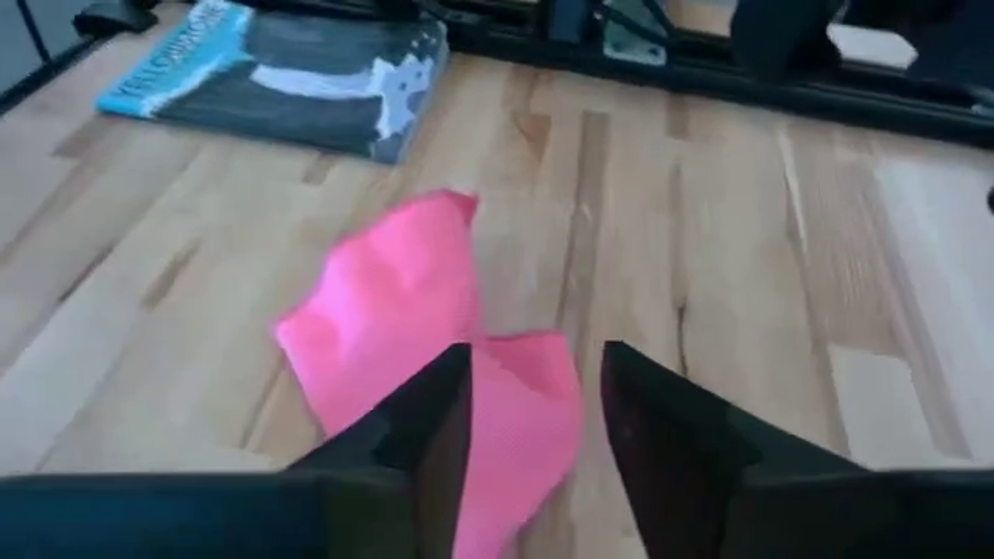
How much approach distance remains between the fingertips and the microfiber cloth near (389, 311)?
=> Close to 0.103 meters.
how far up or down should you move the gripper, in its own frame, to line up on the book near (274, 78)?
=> In the gripper's frame, the vertical correction needed to align with the book near (274, 78) is 0.067 meters up.
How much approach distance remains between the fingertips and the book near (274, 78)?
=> Close to 0.310 meters.
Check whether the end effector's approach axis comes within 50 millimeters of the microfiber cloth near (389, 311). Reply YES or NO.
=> NO
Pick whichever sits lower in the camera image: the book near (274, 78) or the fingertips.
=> In the camera image, the fingertips appear lower than the book near (274, 78).
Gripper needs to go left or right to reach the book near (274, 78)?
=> Left for the book near (274, 78).
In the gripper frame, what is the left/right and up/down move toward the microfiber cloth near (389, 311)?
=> Shift 0.056 meters to the left and 0.032 meters down.
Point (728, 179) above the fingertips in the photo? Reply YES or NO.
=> YES.
